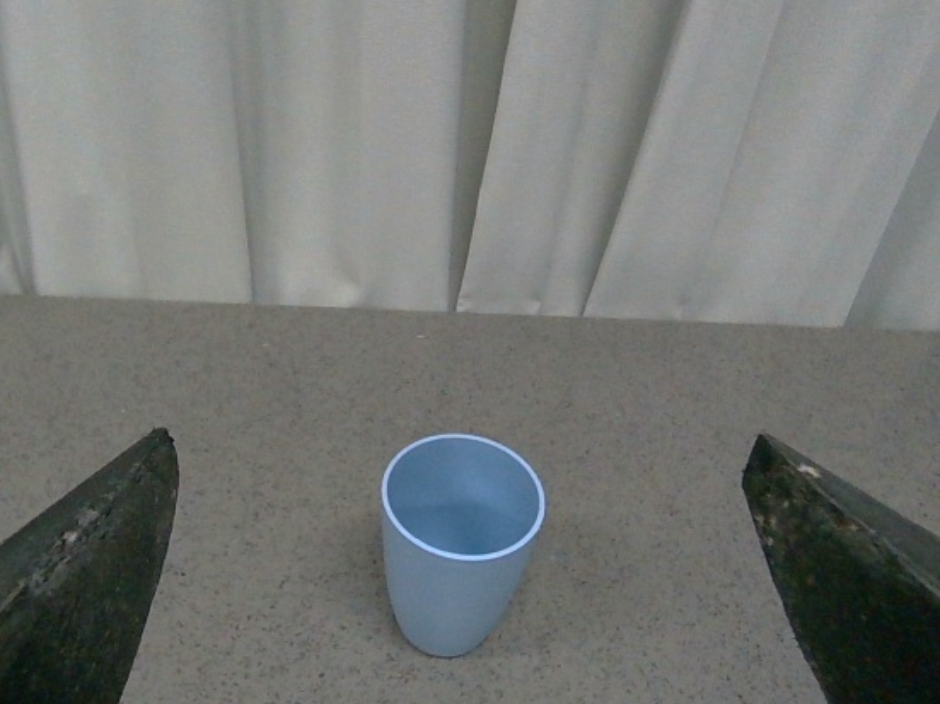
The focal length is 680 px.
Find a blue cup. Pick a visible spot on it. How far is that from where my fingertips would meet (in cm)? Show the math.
Where the fingertips would meet: pixel (452, 474), depth ≈ 10.2 cm
Blue cup: pixel (464, 500), depth ≈ 38.0 cm
Forward = object depth - fingertip depth = 38.0 - 10.2 = 27.8 cm
Right of the fingertips ≈ 3.1 cm
Down from the fingertips ≈ 7.3 cm
Straight-line distance = √(forward² + right² + down²) = √(27.8² + 3.1² + 7.3²) = 28.9 cm
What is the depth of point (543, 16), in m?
0.508
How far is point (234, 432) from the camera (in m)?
0.504
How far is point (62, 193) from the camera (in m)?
0.587
